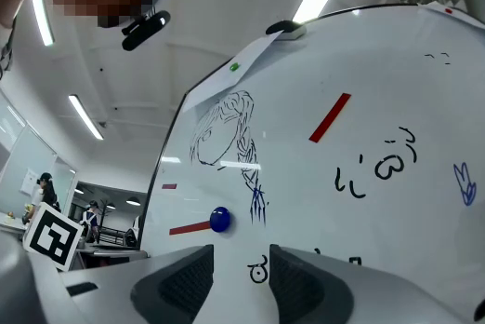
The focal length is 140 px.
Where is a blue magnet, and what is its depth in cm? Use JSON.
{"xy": [219, 218], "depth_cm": 15.0}
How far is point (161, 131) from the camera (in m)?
3.101
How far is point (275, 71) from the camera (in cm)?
22.9
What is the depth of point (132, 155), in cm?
307.5
